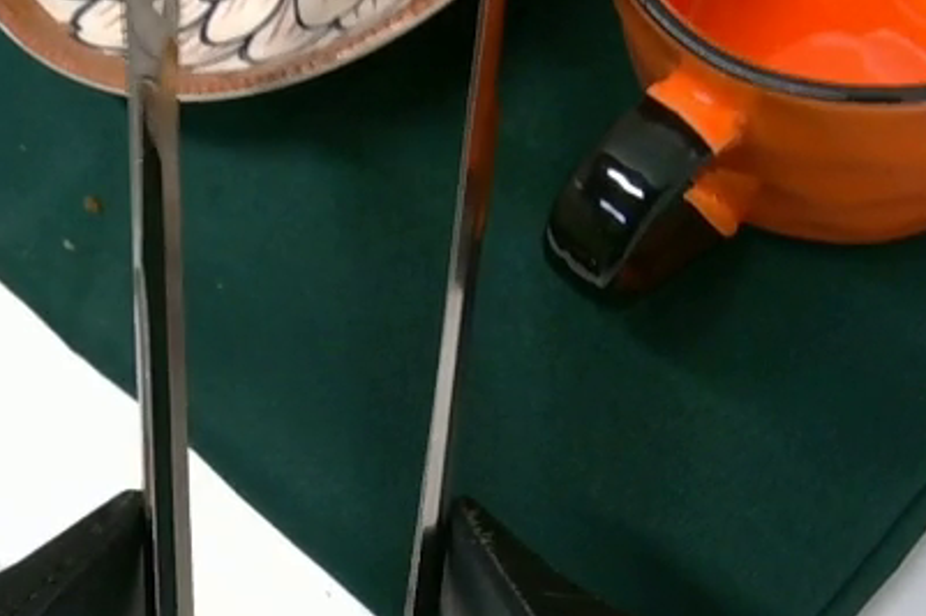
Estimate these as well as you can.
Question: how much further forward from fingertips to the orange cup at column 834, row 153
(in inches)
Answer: 1.3 in

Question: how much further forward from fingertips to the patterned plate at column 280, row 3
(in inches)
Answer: 6.0 in

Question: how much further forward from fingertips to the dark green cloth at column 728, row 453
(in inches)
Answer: 1.3 in

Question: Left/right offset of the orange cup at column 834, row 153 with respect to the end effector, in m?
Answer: 0.080 m to the right

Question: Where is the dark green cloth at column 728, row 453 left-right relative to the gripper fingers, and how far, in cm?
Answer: 8.9 cm to the right

